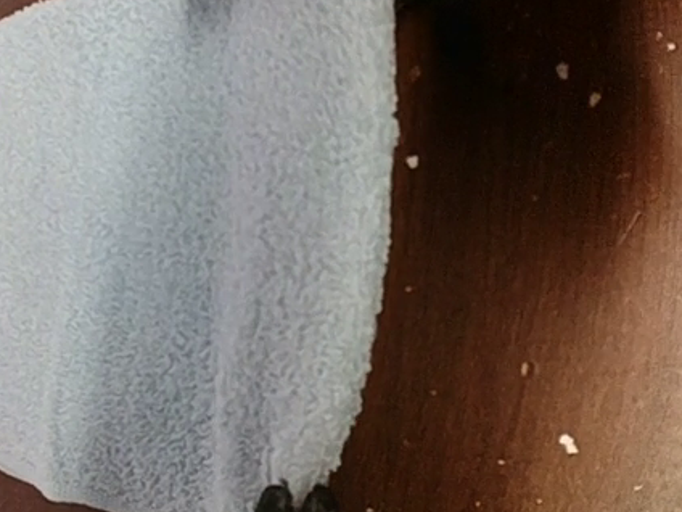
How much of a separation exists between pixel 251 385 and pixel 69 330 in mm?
62

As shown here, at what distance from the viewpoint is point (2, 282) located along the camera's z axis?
15.0 centimetres

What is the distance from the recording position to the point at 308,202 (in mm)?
110

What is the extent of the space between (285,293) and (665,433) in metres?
0.09

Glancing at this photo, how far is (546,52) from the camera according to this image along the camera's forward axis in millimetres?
116

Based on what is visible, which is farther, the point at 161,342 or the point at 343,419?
the point at 161,342

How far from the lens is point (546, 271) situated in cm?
11.2

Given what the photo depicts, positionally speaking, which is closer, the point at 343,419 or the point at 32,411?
the point at 343,419

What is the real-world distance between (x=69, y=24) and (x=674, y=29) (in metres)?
0.17

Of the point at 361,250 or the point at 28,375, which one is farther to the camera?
the point at 28,375

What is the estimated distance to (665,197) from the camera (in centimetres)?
10.4

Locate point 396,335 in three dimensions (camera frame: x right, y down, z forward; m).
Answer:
(0.013, 0.018, 0.121)

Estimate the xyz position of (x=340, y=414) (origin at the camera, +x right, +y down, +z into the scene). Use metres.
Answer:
(0.000, 0.031, 0.102)

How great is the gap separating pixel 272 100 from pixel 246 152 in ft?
0.04

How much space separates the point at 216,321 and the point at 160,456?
40mm

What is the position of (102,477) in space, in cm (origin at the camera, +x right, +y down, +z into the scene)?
(-6.5, 6.2, 13.1)

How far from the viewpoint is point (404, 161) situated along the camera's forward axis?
12.5 centimetres

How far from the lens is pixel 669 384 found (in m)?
0.10

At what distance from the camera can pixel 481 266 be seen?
4.58 inches

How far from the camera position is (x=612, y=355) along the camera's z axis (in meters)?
0.10

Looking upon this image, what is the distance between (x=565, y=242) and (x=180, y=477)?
0.11m
